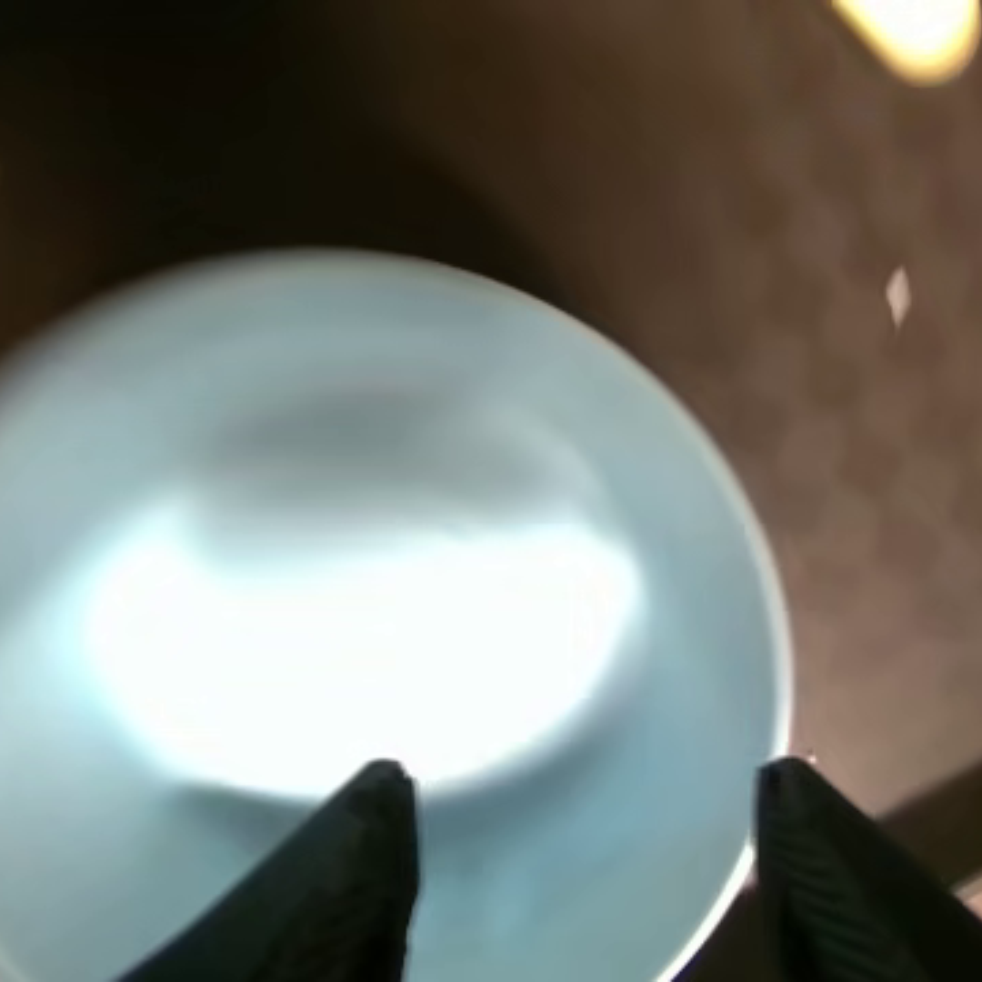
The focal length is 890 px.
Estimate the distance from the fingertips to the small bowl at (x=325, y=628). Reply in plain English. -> The fingertips are 82mm from the small bowl at (x=325, y=628).
